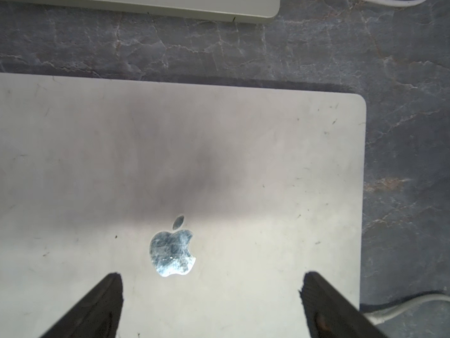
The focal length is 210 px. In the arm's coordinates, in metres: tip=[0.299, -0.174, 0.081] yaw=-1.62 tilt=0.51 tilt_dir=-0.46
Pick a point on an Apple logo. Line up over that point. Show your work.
Apple logo: at (173, 251)
Spot straight below the gripper: (190, 240)
Offset right in the picture ≈ -0.012 m
Offset up in the picture ≈ -0.006 m
Picture right, in the arm's axes = (cos(yaw), sin(yaw)) = (cos(-1.62), sin(-1.62)) = (-0.049, -0.999)
Picture up, in the arm's axes = (-sin(yaw), cos(yaw)) = (0.999, -0.049)
Move = offset right × picture right + offset up × picture up = -0.012 × (-0.049, -0.999) + (-0.006) × (0.999, -0.049) = (-0.005, 0.012) m
New position = tip + move = (0.299, -0.174) + (-0.005, 0.012) = (0.294, -0.162) m
Length of the move = √((-0.005)² + 0.012²) = 0.013 m
Lined up already (within 0.02 m)? 0.013 < 0.02, so yes
